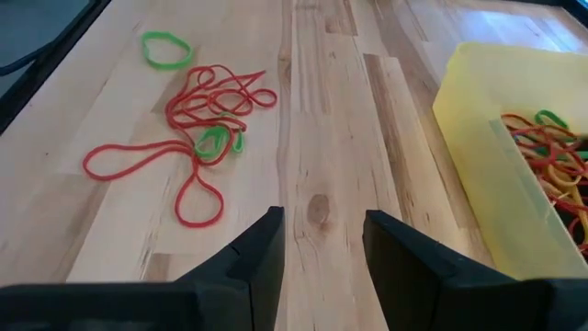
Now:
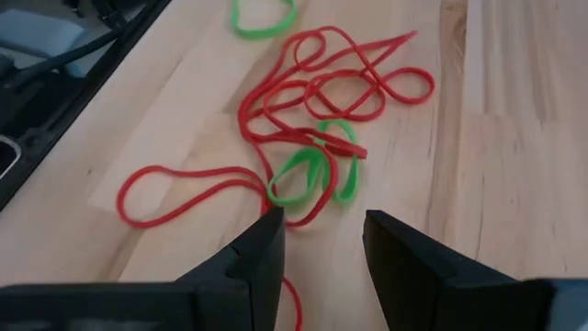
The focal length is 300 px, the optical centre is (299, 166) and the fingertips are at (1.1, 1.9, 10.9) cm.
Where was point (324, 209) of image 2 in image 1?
[226, 155]
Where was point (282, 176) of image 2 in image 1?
[200, 143]
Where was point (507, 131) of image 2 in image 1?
[311, 119]
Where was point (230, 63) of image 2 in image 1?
[150, 83]
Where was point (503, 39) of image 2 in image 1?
[308, 77]
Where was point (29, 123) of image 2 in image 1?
out of view
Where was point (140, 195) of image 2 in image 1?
[100, 162]
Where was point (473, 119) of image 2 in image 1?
[296, 114]
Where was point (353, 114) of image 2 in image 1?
[236, 111]
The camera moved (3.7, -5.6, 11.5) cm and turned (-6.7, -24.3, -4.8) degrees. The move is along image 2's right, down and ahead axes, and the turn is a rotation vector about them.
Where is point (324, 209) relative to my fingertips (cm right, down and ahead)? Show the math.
Match in image 1: (226, 155)
Lens distortion: small
With the camera's turn undone = (226, 155) rotated by (6.7, 24.3, 4.8) degrees = (358, 119)
Parallax in y = 119 - 209 = -90 px
Pixels from centre = 119 - 166 = -47 px
Depth = (focal length * move down - pixels from centre * move ahead) / parallax = (300 * (-5.6) - (-47) * 11.5) / (-90) = (-1680 - (-540.5)) / (-90) = -1139.5 / (-90) = 12.7 cm
Right of the camera = (x - centre x) * depth / focal length = (324 - 299) * 12.7 / 300 = 1.1 cm
Down from the camera = (y - centre y) * depth / focal length = (209 - 166) * 12.7 / 300 = 1.8 cm
Offset = (right, down, depth) - fingertips = (1.1, 1.8, 12.7) - (1.1, 1.9, 10.9) = (0.0, -0.1, 1.8) cm
Between the fingers? no
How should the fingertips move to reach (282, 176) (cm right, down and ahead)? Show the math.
Match in image 1: (200, 143)
Lens distortion: small
With the camera's turn undone = (200, 143) rotated by (6.7, 24.3, 4.8) degrees = (334, 106)
Parallax in y = 106 - 176 = -70 px
Pixels from centre = 106 - 166 = -60 px
Depth = (focal length * move down - pixels from centre * move ahead) / parallax = (300 * (-5.6) - (-60) * 11.5) / (-70) = (-1680 - (-690)) / (-70) = -990 / (-70) = 14.1 cm
Right of the camera = (x - centre x) * depth / focal length = (282 - 299) * 14.1 / 300 = -0.8 cm
Down from the camera = (y - centre y) * depth / focal length = (176 - 166) * 14.1 / 300 = 0.5 cm
Offset = (right, down, depth) - fingertips = (-0.8, 0.5, 14.1) - (1.1, 1.9, 10.9) = (-1.9, -1.4, 3.2) cm
Between the fingers? no
